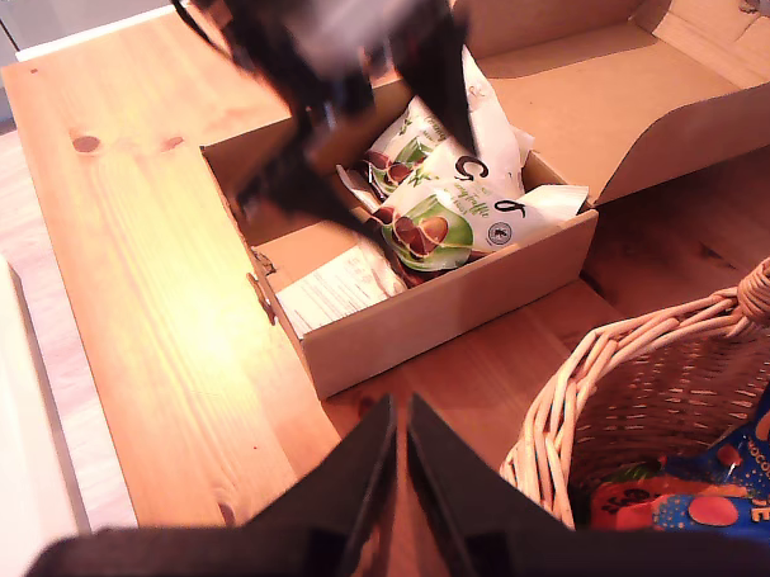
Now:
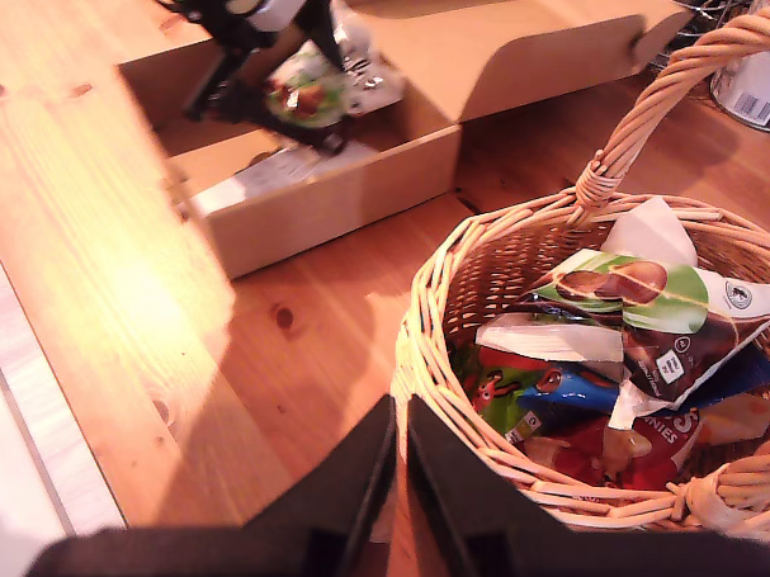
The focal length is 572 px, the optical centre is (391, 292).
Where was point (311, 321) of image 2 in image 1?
hidden
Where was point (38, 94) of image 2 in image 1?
[131, 147]
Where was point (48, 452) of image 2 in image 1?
hidden
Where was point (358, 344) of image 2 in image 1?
hidden
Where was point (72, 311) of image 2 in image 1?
[144, 389]
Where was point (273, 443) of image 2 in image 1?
hidden
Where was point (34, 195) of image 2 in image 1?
[118, 257]
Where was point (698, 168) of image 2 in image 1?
out of view
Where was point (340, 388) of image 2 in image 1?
hidden
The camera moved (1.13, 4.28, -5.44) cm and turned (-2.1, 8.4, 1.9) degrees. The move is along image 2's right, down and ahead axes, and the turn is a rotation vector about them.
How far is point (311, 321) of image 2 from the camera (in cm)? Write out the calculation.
Match in image 1: hidden, so can't triangulate
Estimated depth ~ 40.8 cm
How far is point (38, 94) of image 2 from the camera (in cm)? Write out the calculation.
Match in image 1: (131, 147)
Lens distortion: small
With the camera's turn undone = (131, 147) rotated by (2.1, -8.4, -1.9) degrees = (13, 122)
Parallax in y = 122 - 94 = 28 px
Pixels from centre = 122 - 292 = -170 px
Depth = (focal length * move down - pixels from centre * move ahead) / parallax = (572 * 4.28 - (-170) * (-5.44)) / 28 = (2448.16 - 924.8) / 28 = 1523.36 / 28 = 54.4 cm
